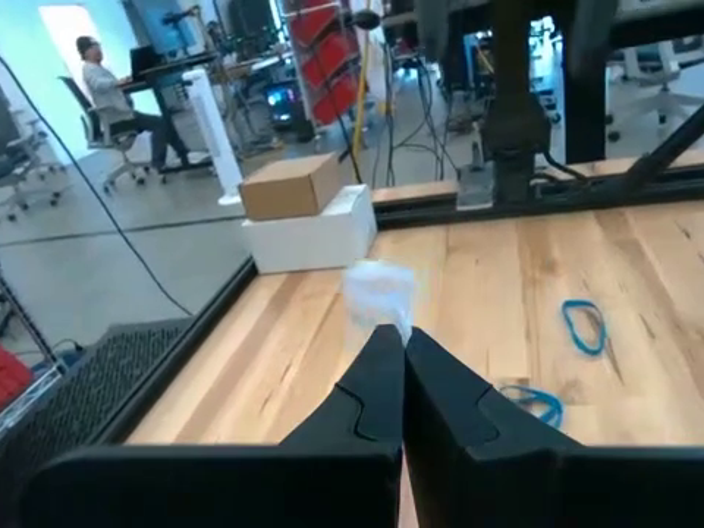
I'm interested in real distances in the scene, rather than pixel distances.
Quick check: how far is point x=13, y=49 from point x=536, y=231? Answer: about 531.2 cm
Ranking point x=135, y=423 and point x=13, y=49 by distance from the camera, which comes out farther? Answer: point x=13, y=49
From this vantage point, how far off is point x=553, y=364? Answer: about 40.3 cm
